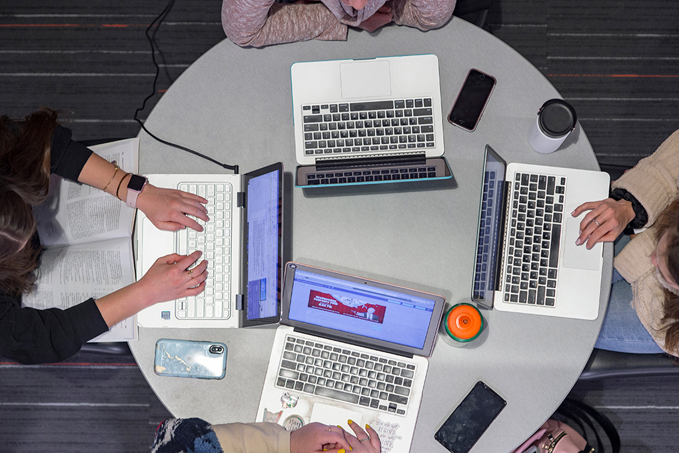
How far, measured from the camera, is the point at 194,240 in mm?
1461

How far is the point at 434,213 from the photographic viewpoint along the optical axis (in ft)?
4.77

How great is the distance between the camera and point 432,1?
1.38 meters

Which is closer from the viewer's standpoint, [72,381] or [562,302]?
[562,302]

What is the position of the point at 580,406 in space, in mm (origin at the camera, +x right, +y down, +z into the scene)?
(882, 658, 1919)

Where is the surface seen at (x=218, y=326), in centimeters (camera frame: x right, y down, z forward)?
(-33, 27, 143)

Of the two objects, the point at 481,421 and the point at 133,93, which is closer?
the point at 481,421

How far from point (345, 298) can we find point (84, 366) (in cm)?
133

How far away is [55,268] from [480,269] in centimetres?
121

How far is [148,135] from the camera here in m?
1.50

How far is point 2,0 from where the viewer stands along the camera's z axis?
227cm

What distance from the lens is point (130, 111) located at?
2221 mm

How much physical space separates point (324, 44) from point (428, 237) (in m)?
0.63

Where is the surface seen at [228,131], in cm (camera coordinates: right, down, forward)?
(-32, -27, 149)

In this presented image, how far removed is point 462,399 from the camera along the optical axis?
1392mm

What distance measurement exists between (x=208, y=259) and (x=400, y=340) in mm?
566

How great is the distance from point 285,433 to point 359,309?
369 mm

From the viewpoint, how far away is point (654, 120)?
7.23 ft

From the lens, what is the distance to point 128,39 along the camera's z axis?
2.25m

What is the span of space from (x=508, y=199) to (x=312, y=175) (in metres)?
0.54

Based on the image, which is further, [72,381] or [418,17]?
[72,381]
